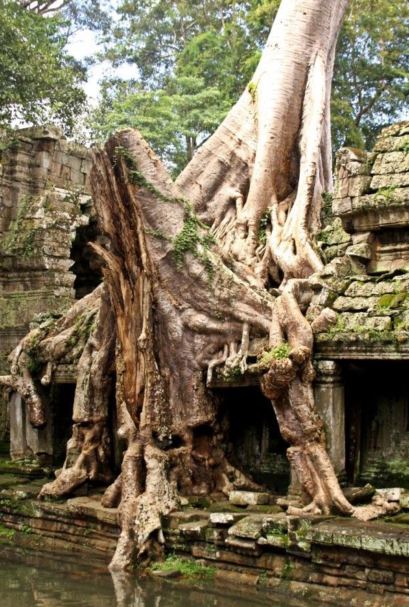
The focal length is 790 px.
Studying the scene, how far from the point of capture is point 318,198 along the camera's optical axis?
392 inches

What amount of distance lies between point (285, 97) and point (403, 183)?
3461 millimetres

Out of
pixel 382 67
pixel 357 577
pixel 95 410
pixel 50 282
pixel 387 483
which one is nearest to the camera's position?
pixel 357 577

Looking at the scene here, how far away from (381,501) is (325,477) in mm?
509

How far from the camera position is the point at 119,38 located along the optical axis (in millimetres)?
24904

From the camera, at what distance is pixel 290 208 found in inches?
390

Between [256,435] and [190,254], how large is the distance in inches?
81.7

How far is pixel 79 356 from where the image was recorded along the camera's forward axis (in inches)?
381

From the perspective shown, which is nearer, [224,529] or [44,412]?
[224,529]

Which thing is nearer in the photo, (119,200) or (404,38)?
(119,200)

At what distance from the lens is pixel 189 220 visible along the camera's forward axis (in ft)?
27.1

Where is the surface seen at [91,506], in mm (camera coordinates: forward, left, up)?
(8057, 1152, -2073)

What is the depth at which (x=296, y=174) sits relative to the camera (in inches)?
411

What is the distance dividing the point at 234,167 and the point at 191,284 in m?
3.10

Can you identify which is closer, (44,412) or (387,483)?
(387,483)

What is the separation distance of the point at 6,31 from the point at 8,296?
18.4 feet

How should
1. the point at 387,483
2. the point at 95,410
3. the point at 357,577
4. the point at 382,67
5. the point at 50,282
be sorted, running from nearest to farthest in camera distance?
the point at 357,577
the point at 387,483
the point at 95,410
the point at 50,282
the point at 382,67

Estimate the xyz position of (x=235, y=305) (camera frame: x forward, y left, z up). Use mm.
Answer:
(8032, -310, -21)

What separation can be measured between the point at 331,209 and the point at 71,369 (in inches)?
145

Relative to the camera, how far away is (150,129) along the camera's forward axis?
20345mm

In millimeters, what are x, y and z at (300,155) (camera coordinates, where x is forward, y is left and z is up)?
(10318, -1254, 1928)

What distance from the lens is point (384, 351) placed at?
6756mm

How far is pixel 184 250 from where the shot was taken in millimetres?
8106
